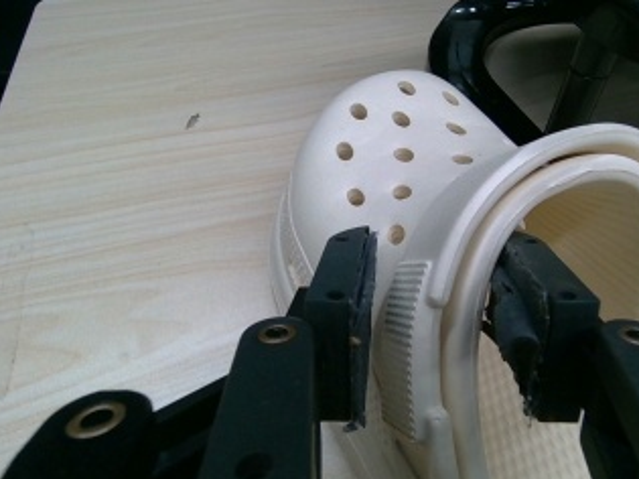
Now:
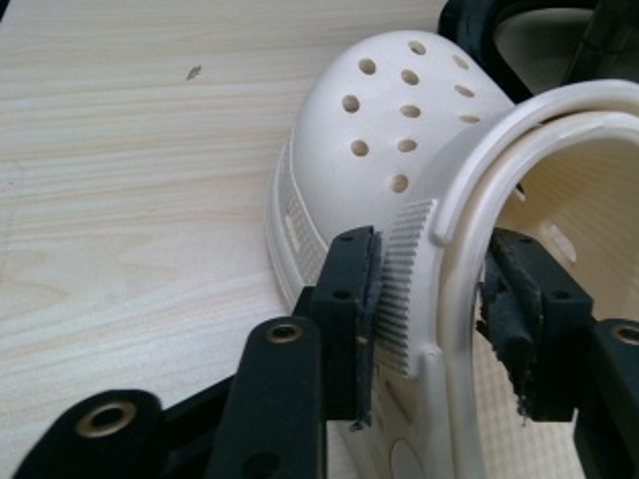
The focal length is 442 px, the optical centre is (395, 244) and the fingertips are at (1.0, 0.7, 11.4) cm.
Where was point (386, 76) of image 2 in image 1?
[377, 119]
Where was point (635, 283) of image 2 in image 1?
out of view
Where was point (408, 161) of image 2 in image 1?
[404, 209]
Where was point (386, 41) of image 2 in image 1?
[376, 83]
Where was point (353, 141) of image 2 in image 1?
[349, 189]
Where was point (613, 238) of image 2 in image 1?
[615, 270]
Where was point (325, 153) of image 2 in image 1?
[322, 203]
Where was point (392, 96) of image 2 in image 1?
[385, 140]
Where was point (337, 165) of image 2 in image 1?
[335, 215]
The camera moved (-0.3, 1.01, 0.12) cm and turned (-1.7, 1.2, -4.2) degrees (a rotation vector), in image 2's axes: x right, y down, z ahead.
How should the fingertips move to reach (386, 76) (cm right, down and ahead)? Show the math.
In image 1: (377, 119)
Lens distortion: small
With the camera's turn undone = (377, 119) rotated by (1.7, -1.2, 4.2) degrees = (377, 103)
Disparity in y = 103 - 76 = 27 px
Pixels from centre = 103 - 244 = -141 px
Depth = (focal length · move down - pixels from centre · move ahead) / disparity = (442 · 1.01 - (-141) · 0.12) / 27 = (446.42 - (-16.92)) / 27 = 463.34 / 27 = 17.2 cm
Right of the camera = (x - centre x) · depth / focal length = (386 - 395) · 17.2 / 442 = -0.4 cm
Down from the camera = (y - centre y) · depth / focal length = (76 - 244) · 17.2 / 442 = -6.5 cm
Offset = (right, down, depth) - fingertips = (-0.4, -6.5, 17.2) - (1.0, 0.7, 11.4) = (-1.4, -7.2, 5.8) cm
Is that point where the fingertips would close? no
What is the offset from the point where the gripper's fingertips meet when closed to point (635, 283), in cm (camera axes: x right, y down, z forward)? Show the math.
In image 1: out of view, so can't triangulate
Depth ≈ 13.6 cm
Right of the camera = (x - centre x) · depth / focal length = (635 - 395) · 13.6 / 442 = 7.4 cm
Down from the camera = (y - centre y) · depth / focal length = (283 - 244) · 13.6 / 442 = 1.2 cm
Offset = (right, down, depth) - fingertips = (7.4, 1.2, 13.6) - (1.0, 0.7, 11.4) = (6.4, 0.5, 2.2) cm
Is that point where the fingertips would close? no
